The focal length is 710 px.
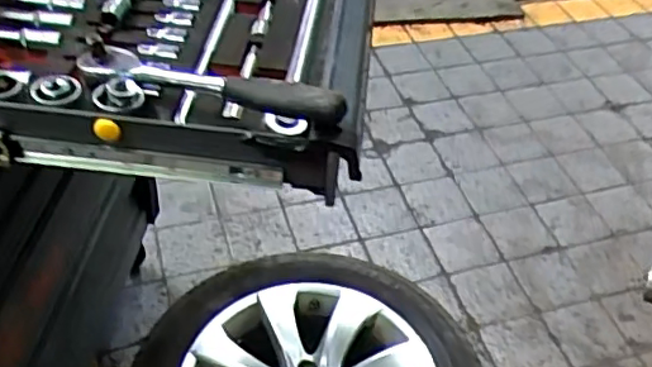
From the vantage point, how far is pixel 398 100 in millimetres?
2006

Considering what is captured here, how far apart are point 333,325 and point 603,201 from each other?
88.1 cm

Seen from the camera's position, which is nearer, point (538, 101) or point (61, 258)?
point (61, 258)

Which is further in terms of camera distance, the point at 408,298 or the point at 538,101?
the point at 538,101

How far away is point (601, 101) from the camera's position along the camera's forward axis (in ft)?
6.748

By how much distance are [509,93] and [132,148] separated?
5.480 feet

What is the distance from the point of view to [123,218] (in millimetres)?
1428

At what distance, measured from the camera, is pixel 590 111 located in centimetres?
202.0

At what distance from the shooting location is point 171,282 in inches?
60.24

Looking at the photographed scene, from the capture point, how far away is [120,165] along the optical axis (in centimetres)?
59.5

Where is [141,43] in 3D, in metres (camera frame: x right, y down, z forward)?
(-0.175, -0.132, 0.670)

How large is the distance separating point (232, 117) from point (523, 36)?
1.831m

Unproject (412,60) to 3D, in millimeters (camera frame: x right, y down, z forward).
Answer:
(258, -369, 2111)

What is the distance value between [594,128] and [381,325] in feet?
3.456

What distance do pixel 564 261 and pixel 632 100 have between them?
70.6 centimetres

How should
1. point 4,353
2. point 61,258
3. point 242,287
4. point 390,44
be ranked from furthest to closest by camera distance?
point 390,44 > point 242,287 > point 61,258 > point 4,353

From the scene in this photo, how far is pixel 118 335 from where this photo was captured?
4.685ft

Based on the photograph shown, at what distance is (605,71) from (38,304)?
5.841ft

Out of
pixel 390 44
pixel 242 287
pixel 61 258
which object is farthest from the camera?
pixel 390 44

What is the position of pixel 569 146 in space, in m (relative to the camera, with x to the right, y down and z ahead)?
(0.667, -0.102, 1.928)

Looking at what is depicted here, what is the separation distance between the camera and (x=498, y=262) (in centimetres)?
161.2

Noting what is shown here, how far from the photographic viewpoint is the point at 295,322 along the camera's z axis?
1261mm

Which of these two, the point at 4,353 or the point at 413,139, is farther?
the point at 413,139
